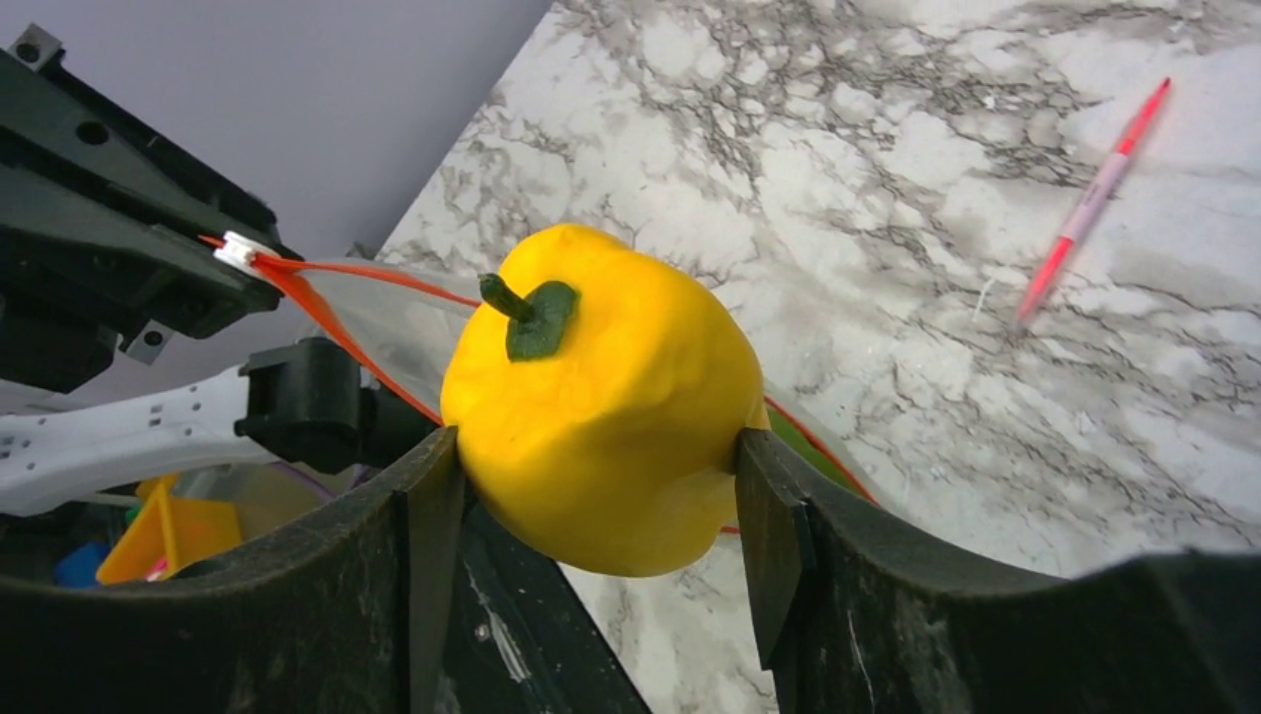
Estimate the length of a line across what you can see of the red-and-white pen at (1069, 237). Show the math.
True size ~ 14.5 cm
Edges: (1013, 332), (1166, 77)
Size in the image = sqrt((1166 - 1013)**2 + (332 - 77)**2) = 297 px
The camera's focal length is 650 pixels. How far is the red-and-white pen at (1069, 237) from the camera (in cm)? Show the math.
Depth = focal length * true size / size in the image = 650 * 14.5 / 297 = 31.7 cm
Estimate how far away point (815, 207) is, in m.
0.41
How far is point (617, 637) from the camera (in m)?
0.40
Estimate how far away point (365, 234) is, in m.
0.73
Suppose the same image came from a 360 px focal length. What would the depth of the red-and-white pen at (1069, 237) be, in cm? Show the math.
Depth = focal length * true size / size in the image = 360 * 14.5 / 297 = 17.6 cm
